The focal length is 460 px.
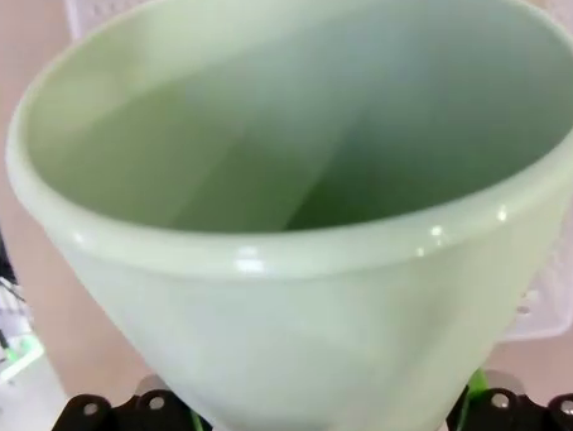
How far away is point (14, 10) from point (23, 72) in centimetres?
5.2

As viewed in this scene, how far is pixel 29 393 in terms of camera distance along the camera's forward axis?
544mm

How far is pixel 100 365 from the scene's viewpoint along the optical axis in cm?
37.5

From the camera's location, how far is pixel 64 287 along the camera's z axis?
35.7 cm

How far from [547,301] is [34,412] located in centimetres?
64.3

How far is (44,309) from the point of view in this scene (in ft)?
1.228

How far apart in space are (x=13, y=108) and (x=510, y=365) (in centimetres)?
41.8

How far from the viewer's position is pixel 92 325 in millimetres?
361

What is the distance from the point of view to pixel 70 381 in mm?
399

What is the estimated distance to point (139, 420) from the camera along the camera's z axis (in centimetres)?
9.2

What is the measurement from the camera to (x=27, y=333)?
1.924ft

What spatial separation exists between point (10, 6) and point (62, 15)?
64mm

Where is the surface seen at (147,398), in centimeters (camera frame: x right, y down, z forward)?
(-3.3, 4.3, 9.8)

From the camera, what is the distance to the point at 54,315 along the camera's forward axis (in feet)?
1.224

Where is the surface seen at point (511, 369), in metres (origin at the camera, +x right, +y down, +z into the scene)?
(0.150, 0.106, 0.273)

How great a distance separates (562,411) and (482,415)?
1.9cm

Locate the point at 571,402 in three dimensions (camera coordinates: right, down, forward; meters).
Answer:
(0.063, 0.043, 0.083)
